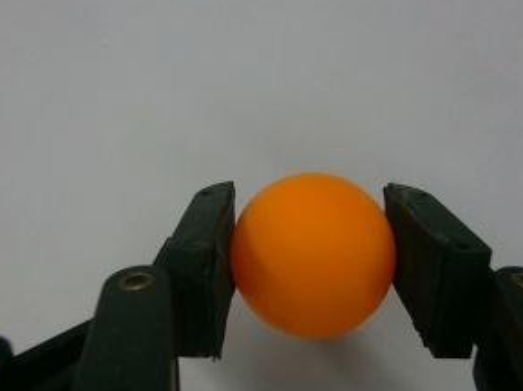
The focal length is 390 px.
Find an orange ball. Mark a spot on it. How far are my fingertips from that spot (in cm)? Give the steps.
Where the fingertips would meet: at (309, 214), depth: about 11.2 cm
Orange ball: at (312, 243), depth: about 7.6 cm
Ahead = object depth - fingertip depth = 7.6 - 11.2 = -3.6 cm
Right of the fingertips: about -0.2 cm
Down from the fingertips: about 0.3 cm
Total distance = sqrt(ahead^2 + right^2 + down^2) = sqrt((-3.6)^2 + (-0.2)^2 + 0.3^2) = 3.6 cm
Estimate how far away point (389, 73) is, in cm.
18.5
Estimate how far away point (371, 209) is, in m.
0.084
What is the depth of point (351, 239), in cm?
7.7
